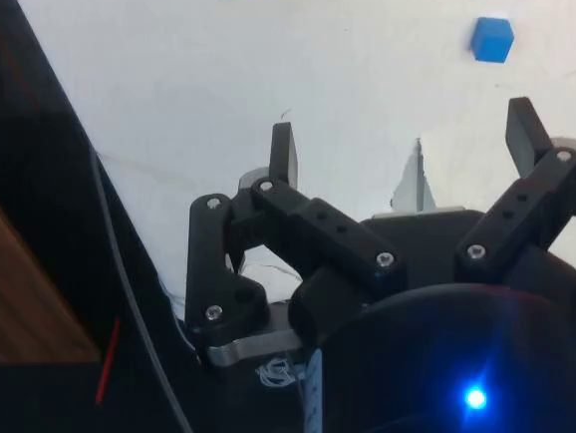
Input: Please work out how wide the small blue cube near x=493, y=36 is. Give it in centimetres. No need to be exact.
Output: I'd say 4 cm.
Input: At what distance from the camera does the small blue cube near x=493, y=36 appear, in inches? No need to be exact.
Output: Close to 22 in.
